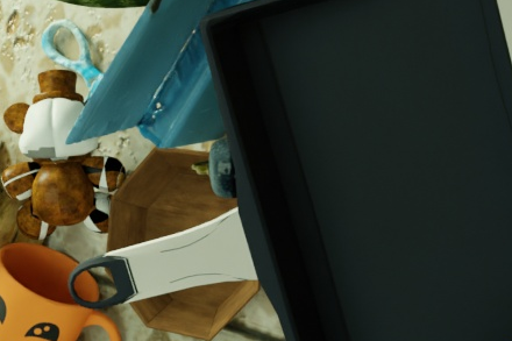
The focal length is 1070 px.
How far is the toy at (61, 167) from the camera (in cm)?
75.5
